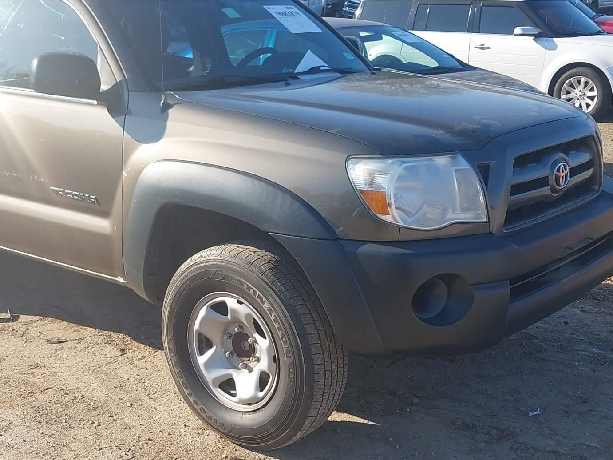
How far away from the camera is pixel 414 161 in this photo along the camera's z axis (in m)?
3.45

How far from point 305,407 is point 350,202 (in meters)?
0.82

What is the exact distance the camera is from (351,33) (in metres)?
9.33

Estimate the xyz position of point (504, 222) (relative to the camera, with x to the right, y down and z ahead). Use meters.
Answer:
(0.77, -0.03, 3.65)

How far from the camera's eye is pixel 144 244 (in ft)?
12.9

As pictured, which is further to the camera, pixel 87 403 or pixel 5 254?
pixel 5 254

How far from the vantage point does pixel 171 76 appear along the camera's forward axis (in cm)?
421

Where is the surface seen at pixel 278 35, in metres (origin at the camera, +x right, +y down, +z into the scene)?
(-0.15, -1.04, 4.87)

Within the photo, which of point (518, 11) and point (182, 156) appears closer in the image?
point (182, 156)

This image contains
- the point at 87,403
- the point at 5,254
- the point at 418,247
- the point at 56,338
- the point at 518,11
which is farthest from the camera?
the point at 518,11

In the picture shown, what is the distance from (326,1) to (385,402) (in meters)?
35.1

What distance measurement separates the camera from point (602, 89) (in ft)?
40.7

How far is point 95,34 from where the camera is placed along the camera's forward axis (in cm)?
421

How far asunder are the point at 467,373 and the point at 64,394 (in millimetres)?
1978

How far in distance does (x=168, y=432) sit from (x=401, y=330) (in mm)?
1203

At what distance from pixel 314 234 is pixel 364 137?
1.35 ft

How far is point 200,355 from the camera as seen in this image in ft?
12.7

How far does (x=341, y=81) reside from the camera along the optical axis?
450 centimetres

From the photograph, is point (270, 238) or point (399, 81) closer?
point (270, 238)

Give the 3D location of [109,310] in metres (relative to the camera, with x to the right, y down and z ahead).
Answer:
(-1.19, 0.49, 5.43)

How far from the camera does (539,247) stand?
3.67m

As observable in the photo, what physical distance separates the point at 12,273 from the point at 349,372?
2715 mm

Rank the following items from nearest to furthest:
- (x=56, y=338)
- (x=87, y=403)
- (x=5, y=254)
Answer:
(x=87, y=403)
(x=56, y=338)
(x=5, y=254)
